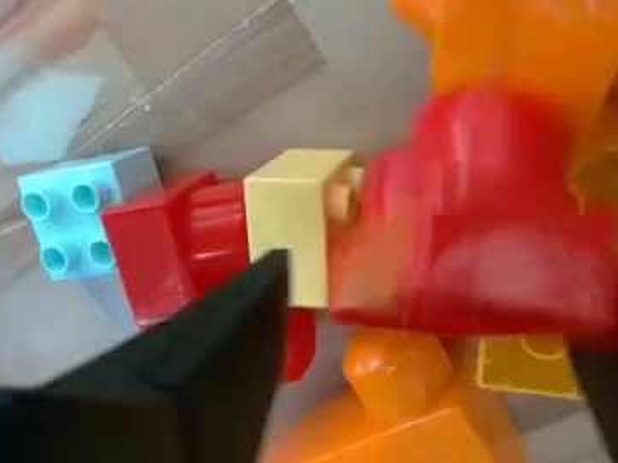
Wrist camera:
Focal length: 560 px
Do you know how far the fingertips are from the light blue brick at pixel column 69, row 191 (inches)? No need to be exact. 4 inches.
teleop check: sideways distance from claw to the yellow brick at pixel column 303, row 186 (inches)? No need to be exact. Left: 1 inch.
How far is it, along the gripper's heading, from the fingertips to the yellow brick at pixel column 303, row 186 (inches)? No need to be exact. 1 inch.
